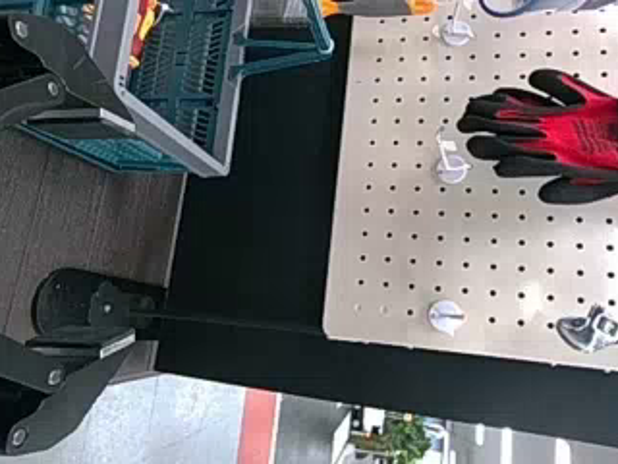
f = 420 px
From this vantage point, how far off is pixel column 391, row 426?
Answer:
243.0 centimeters
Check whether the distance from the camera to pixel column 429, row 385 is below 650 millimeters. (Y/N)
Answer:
Y
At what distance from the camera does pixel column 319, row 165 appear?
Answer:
59.8 centimeters
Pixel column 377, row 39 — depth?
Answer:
57.8 centimeters
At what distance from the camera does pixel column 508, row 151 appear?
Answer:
37.7 centimeters
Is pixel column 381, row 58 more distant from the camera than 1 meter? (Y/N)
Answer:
N
